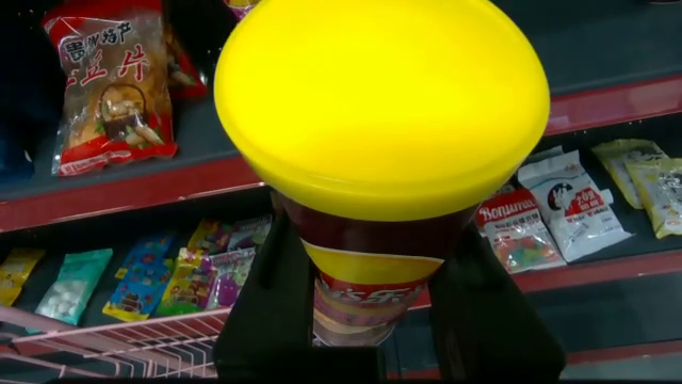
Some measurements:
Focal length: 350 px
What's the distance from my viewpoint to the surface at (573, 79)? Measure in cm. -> Looks like 37.1 centimeters.
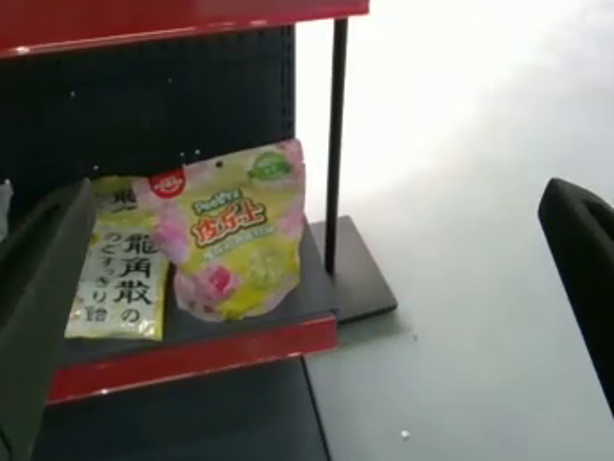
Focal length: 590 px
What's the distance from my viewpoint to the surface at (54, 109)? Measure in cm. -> Looks like 74.9 centimeters.
